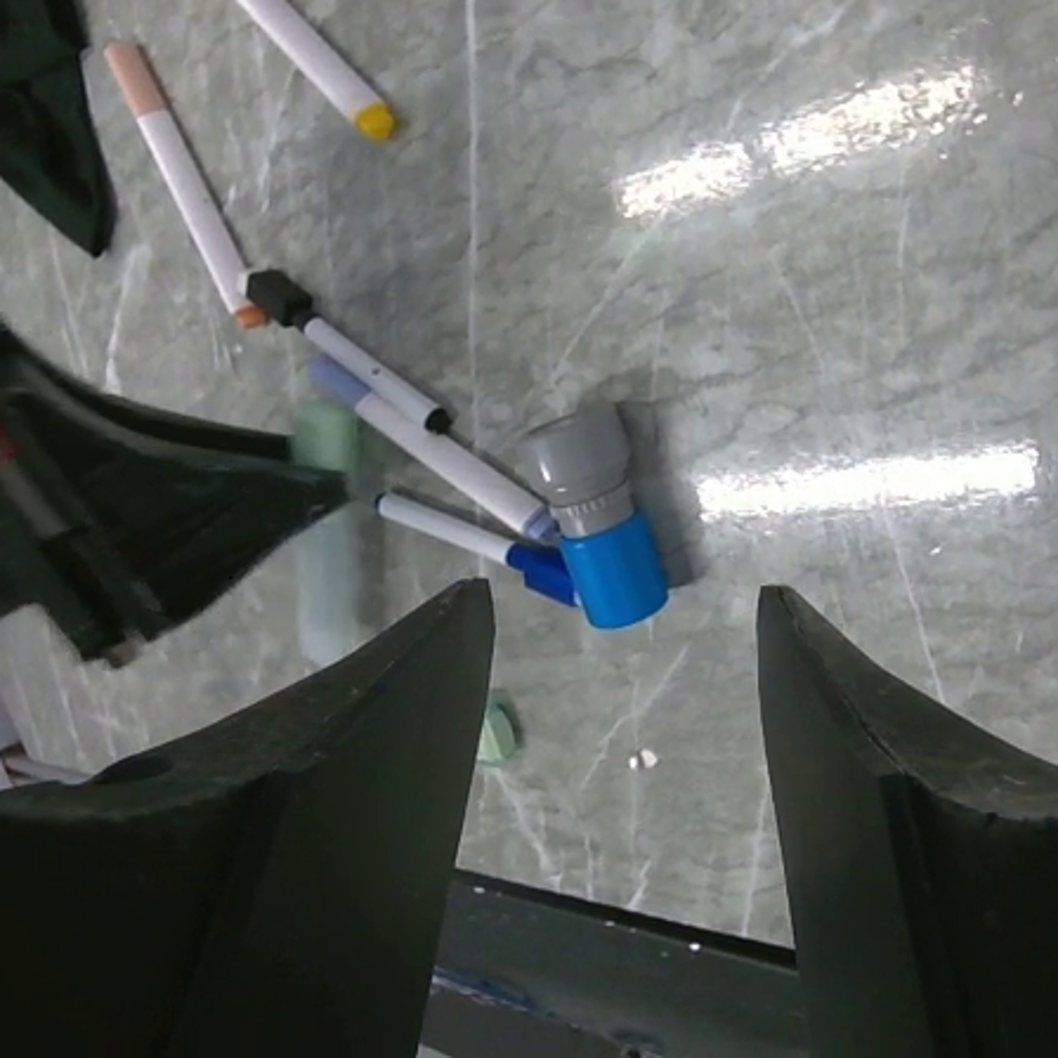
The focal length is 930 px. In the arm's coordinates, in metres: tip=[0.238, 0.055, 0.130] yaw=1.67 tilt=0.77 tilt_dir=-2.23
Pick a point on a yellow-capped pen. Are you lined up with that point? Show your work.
Yellow-capped pen: at (291, 31)
Where the gripper would land if lowered vertically: (905, 418)
Error right in the image ~ -0.216 m
Error up in the image ~ 0.101 m
Image right, in the arm's axes = (cos(yaw), sin(yaw)) = (cos(1.67), sin(1.67)) = (-0.099, 0.995)
Image up, in the arm's axes = (-sin(yaw), cos(yaw)) = (-0.995, -0.099)
Move = error right * image right + error up * image up = -0.216 * (-0.099, 0.995) + 0.101 * (-0.995, -0.099) = (-0.079, -0.225) m
New position = tip + move = (0.238, 0.055) + (-0.079, -0.225) = (0.159, -0.170) m
Length of the move = sqrt((-0.079)**2 + (-0.225)**2) = 0.238 m
Lined up (within 0.02 m)? 0.238 >= 0.02, so no
